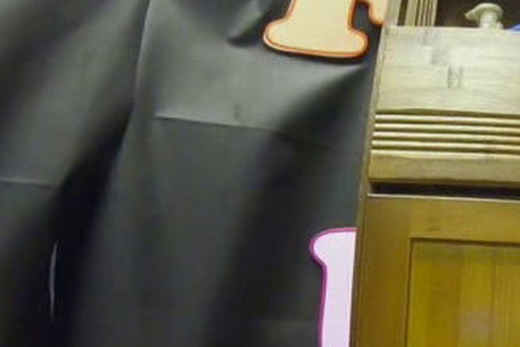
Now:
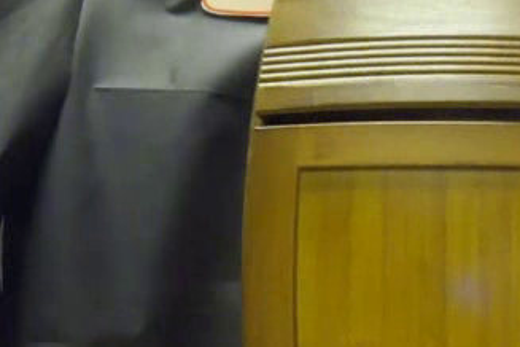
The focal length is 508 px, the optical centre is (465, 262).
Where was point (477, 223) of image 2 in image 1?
out of view
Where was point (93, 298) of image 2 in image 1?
[148, 329]
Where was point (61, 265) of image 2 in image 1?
[117, 294]
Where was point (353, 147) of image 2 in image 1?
[465, 222]
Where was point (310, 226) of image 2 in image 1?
[422, 295]
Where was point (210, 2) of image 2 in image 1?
[273, 36]
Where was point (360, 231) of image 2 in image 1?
[469, 302]
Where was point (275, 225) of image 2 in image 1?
[388, 291]
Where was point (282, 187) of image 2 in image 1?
[395, 254]
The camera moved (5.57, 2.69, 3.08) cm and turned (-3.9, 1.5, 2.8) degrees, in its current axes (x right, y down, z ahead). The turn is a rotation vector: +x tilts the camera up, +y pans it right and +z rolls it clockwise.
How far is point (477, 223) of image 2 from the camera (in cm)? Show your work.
Same point in image 1: out of view, so can't triangulate
Depth ≈ 29.1 cm
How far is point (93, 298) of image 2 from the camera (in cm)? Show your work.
Same point in image 1: (148, 329)
Lens distortion: too large to triangulate
Depth ≈ 50.5 cm
